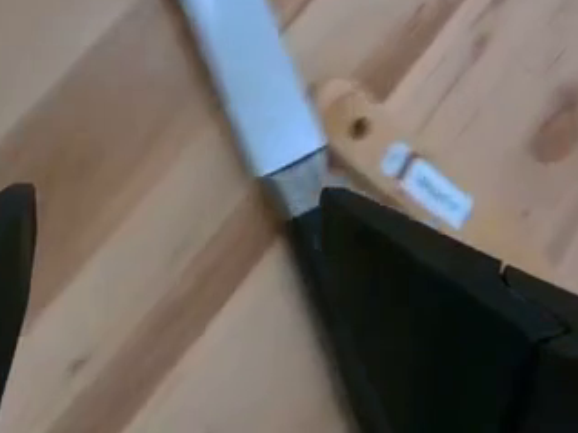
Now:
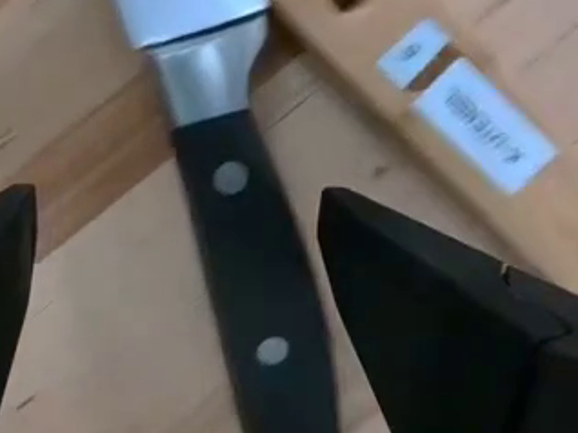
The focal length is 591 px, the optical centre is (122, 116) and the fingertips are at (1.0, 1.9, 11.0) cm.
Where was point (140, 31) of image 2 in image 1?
[263, 165]
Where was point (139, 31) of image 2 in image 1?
[262, 165]
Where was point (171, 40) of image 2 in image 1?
[281, 169]
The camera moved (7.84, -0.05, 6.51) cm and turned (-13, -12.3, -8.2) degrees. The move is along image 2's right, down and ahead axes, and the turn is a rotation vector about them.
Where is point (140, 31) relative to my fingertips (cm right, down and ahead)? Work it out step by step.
Same point in image 1: (263, 165)
Lens distortion: small
With the camera's turn undone = (263, 165) rotated by (13, 12.3, 8.2) degrees = (408, 60)
Disparity in x = 408 - 140 = 268 px
Pixels from centre = 408 - 122 = 286 px
Depth = (focal length * move right - pixels from centre * move ahead) / disparity = (591 * 7.84 - 286 * 6.51) / 268 = (4633.44 - 1861.86) / 268 = 2771.58 / 268 = 10.3 cm
Right of the camera = (x - centre x) * depth / focal length = (140 - 122) * 10.3 / 591 = 0.3 cm
Down from the camera = (y - centre y) * depth / focal length = (31 - 116) * 10.3 / 591 = -1.5 cm
Offset = (right, down, depth) - fingertips = (0.3, -1.5, 10.3) - (1.0, 1.9, 11.0) = (-0.7, -3.4, -0.7) cm
Would closing now pinch that exact spot? no
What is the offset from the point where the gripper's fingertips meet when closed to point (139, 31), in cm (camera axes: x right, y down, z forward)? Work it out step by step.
Same point in image 1: (262, 165)
Lens distortion: small
With the camera's turn undone = (262, 165) rotated by (13, 12.3, 8.2) degrees = (407, 60)
Disparity in x = 407 - 139 = 268 px
Pixels from centre = 407 - 122 = 285 px
Depth = (focal length * move right - pixels from centre * move ahead) / disparity = (591 * 7.84 - 285 * 6.51) / 268 = (4633.44 - 1855.35) / 268 = 2778.09 / 268 = 10.4 cm
Right of the camera = (x - centre x) * depth / focal length = (139 - 122) * 10.4 / 591 = 0.3 cm
Down from the camera = (y - centre y) * depth / focal length = (31 - 116) * 10.4 / 591 = -1.5 cm
Offset = (right, down, depth) - fingertips = (0.3, -1.5, 10.4) - (1.0, 1.9, 11.0) = (-0.7, -3.4, -0.6) cm
Would closing now pinch that exact spot? no
